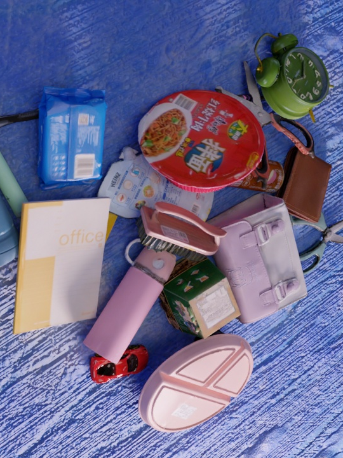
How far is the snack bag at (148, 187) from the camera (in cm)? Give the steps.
Opposite edges: (111, 164), (207, 218)
Real size parallel to the image plane ≈ 17.9 cm
Apparent size = sqrt((207 - 111)^2 + (218 - 164)^2) = 110 px
Focal length ≈ 580 px
Depth = focal length * real size / apparent size = 580 * 17.9 / 110 = 94.4 cm
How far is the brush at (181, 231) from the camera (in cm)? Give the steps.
Opposite edges: (140, 211), (226, 235)
Real size parallel to the image plane ≈ 14.1 cm
Apparent size = sqrt((226 - 140)^2 + (235 - 211)^2) = 89 px
Depth = focal length * real size / apparent size = 580 * 14.1 / 89 = 91.9 cm
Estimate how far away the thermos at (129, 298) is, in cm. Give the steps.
Opposite edges: (162, 251), (98, 355)
Real size parallel to the image plane ≈ 19.7 cm
Apparent size = sqrt((162 - 98)^2 + (355 - 251)^2) = 122 px
Depth = focal length * real size / apparent size = 580 * 19.7 / 122 = 93.7 cm
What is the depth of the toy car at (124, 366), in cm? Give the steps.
Opposite edges: (90, 371), (148, 356)
Real size parallel to the image plane ≈ 10.2 cm
Apparent size = sqrt((148 - 90)^2 + (371 - 356)^2) = 60 px
Depth = focal length * real size / apparent size = 580 * 10.2 / 60 = 98.6 cm
